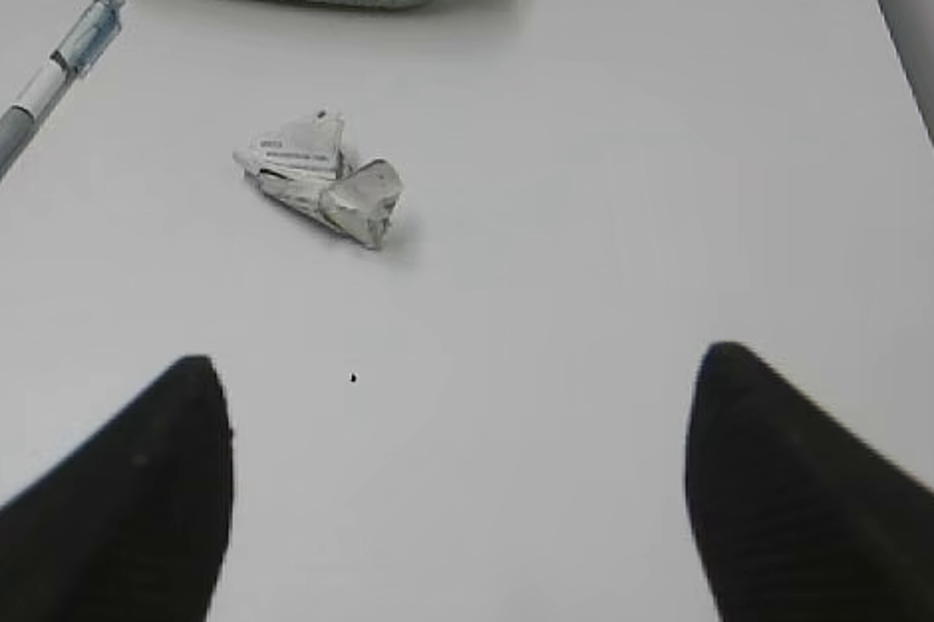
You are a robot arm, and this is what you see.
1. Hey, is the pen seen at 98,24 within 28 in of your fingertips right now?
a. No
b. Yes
b
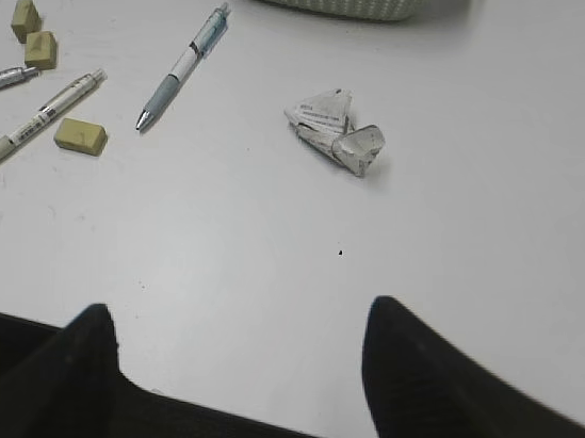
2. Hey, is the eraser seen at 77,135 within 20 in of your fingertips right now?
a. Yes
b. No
a
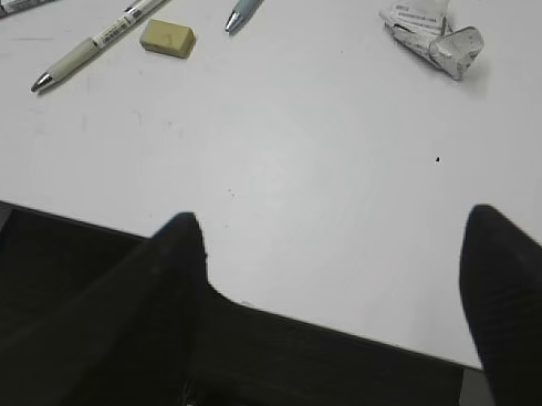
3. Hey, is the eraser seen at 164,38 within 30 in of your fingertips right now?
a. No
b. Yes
b
